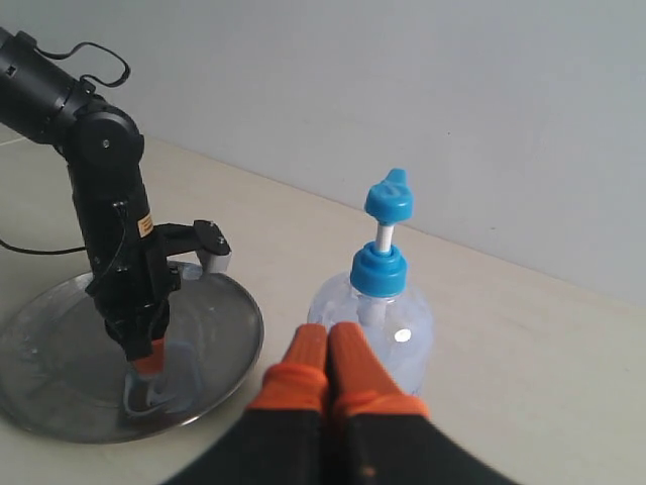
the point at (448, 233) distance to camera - 30.4 in
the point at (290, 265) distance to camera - 27.1 in
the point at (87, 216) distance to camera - 14.7 in
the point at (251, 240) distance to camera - 28.9 in
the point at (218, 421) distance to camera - 18.1 in
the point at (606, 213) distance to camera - 25.1 in
